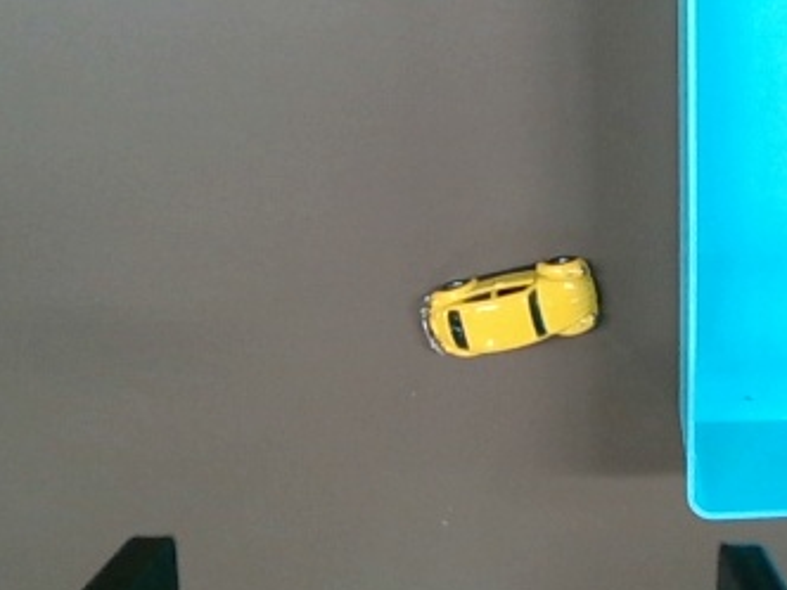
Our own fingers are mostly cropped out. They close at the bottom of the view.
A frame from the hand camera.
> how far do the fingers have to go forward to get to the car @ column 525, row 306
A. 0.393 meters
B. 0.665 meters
A. 0.393 meters
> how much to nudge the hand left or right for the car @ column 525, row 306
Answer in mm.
19 millimeters to the right
